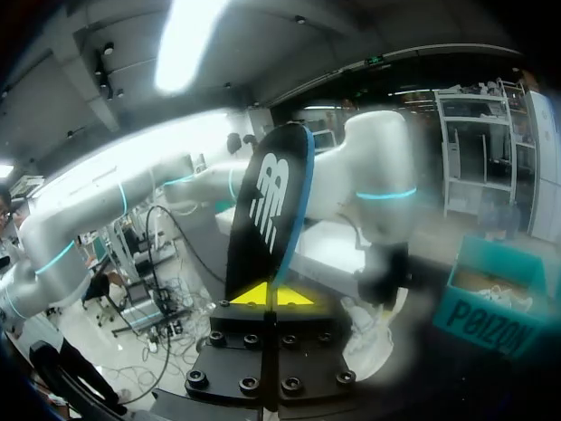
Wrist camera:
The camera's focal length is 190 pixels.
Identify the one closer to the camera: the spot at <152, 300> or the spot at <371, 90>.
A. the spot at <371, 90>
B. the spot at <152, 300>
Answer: B
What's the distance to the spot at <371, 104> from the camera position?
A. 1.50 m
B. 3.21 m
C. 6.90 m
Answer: B
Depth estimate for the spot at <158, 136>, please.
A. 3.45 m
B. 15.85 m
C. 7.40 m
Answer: A
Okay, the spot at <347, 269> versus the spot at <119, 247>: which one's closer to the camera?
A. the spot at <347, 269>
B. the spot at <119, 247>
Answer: A
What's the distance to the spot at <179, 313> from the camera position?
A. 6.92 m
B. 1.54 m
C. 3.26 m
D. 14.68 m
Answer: B
